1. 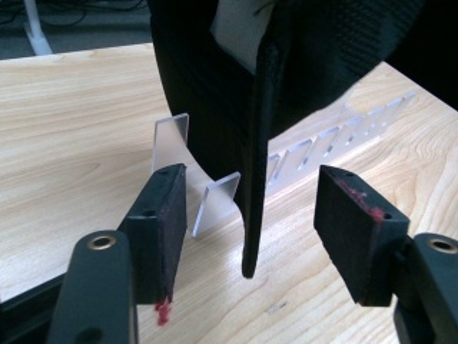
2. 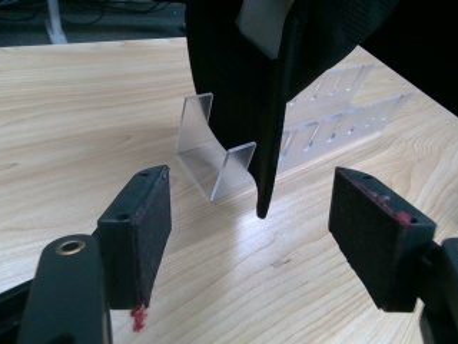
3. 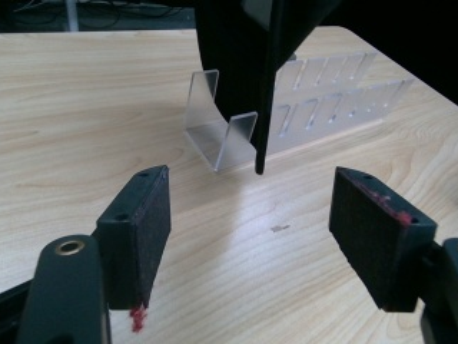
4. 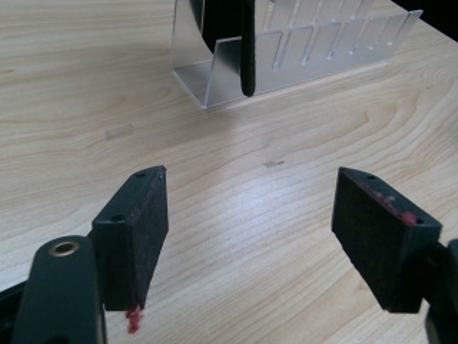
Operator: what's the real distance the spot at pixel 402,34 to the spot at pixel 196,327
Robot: ~0.403 m
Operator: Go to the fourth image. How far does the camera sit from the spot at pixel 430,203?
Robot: ~0.268 m
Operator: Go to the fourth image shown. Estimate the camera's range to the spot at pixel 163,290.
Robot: ~0.176 m
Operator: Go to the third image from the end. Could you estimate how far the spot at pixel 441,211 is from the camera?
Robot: ~0.354 m
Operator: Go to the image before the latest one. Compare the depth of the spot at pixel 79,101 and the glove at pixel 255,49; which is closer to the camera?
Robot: The glove at pixel 255,49
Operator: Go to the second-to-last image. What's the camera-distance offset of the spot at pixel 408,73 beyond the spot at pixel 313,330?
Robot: ~0.362 m
